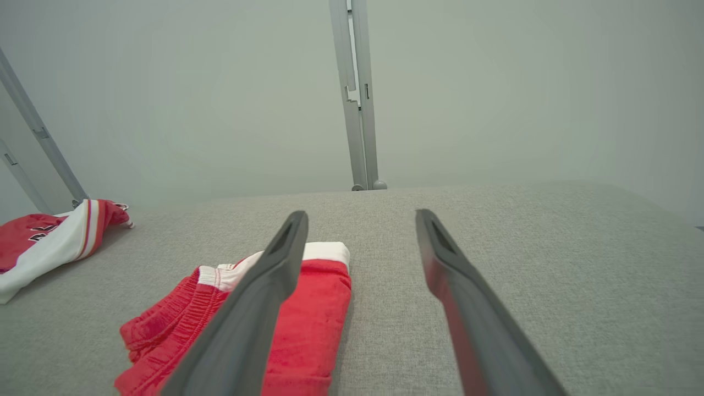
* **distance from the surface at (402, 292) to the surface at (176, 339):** 18.2 centimetres
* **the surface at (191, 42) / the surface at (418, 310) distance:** 71.6 centimetres
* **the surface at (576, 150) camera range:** 58.9 centimetres
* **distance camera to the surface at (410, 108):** 60.5 centimetres
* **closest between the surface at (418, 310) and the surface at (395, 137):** the surface at (418, 310)
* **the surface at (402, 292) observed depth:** 24.9 centimetres
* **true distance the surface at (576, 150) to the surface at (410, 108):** 38.2 centimetres
